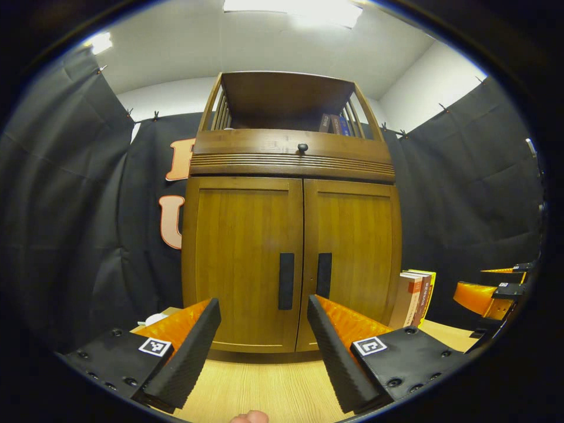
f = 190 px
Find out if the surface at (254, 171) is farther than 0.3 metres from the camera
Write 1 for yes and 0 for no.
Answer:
1
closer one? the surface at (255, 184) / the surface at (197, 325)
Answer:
The surface at (197, 325).
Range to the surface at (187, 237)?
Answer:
0.382 metres.
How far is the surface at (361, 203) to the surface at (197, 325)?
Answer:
0.459 metres.
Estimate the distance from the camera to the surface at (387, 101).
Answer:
1.504 metres.
